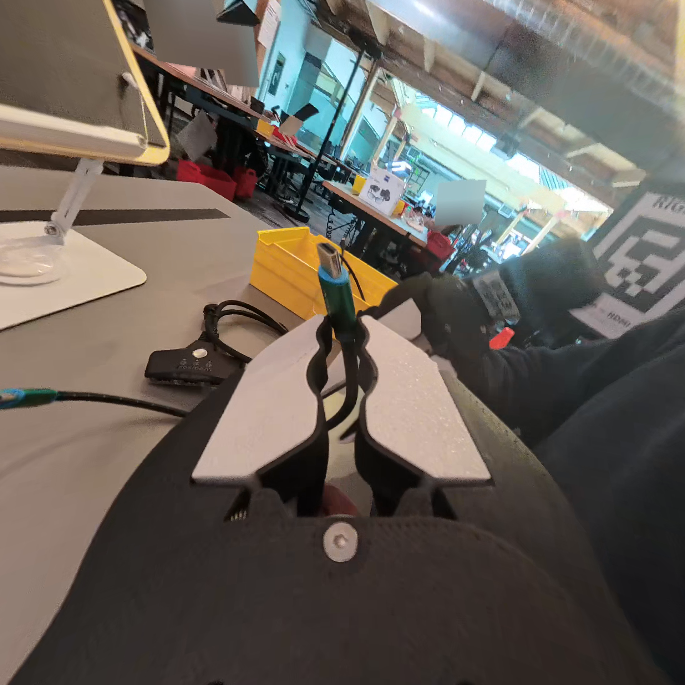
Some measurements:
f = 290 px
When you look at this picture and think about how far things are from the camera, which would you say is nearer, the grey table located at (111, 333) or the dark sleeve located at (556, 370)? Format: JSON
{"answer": "grey table"}

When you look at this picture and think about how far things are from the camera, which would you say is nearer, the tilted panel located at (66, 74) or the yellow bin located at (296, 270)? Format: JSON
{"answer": "tilted panel"}

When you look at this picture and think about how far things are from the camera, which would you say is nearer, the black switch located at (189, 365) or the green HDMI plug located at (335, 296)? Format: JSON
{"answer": "green HDMI plug"}

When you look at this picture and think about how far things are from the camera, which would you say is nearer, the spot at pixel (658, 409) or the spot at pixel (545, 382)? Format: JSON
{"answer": "spot at pixel (658, 409)"}

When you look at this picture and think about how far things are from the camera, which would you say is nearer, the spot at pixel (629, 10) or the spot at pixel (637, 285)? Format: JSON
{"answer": "spot at pixel (637, 285)"}

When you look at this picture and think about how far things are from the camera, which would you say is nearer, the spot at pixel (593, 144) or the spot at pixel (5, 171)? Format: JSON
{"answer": "spot at pixel (5, 171)"}

